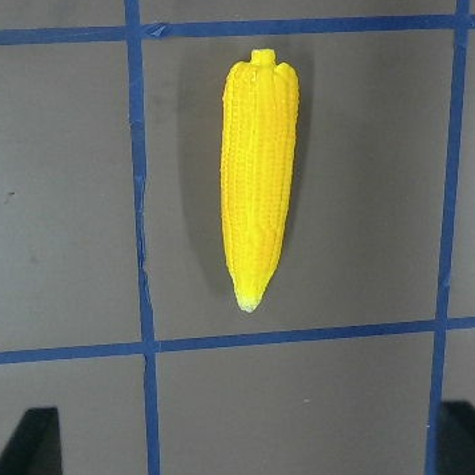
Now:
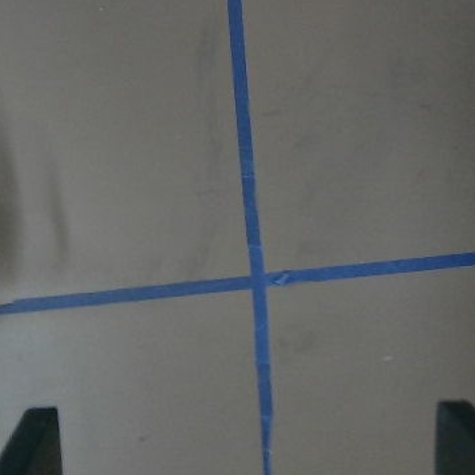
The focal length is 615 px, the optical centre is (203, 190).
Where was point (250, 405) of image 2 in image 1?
[123, 164]
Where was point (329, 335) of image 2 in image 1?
[206, 96]
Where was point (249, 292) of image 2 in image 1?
[123, 43]
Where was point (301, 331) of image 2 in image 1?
[177, 90]
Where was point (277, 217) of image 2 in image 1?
out of view
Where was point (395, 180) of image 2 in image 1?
out of view
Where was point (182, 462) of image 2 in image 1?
[53, 218]
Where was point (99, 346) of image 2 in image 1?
out of view
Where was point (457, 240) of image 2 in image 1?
[342, 2]
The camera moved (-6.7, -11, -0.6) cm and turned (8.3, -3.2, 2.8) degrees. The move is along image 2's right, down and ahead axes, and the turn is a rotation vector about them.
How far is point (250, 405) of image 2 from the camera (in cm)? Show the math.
Same point in image 1: (123, 164)
Lens distortion: small
Corrected for the turn = (123, 164) rotated by (-8.3, 3.2, -2.8) degrees = (158, 256)
Disparity in y = 256 − 405 = -149 px
Pixels from centre = 256 − 190 = 66 px
Depth = (focal length × move down − pixels from centre × move ahead) ÷ disparity = (615 × (-11) − 66 × (-0.6)) ÷ (-149) = (-6765 − (-39.6)) ÷ (-149) = -6725.4 ÷ (-149) = 45.1 cm
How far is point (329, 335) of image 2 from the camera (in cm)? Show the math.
Same point in image 1: (206, 96)
Lens distortion: small
Corrected for the turn = (206, 96) rotated by (-8.3, 3.2, -2.8) degrees = (238, 185)
Disparity in y = 185 − 335 = -150 px
Pixels from centre = 185 − 190 = -5 px
Depth = (focal length × move down − pixels from centre × move ahead) ÷ disparity = (615 × (-11) − (-5) × (-0.6)) ÷ (-150) = (-6765 − 3) ÷ (-150) = -6768 ÷ (-150) = 45.1 cm
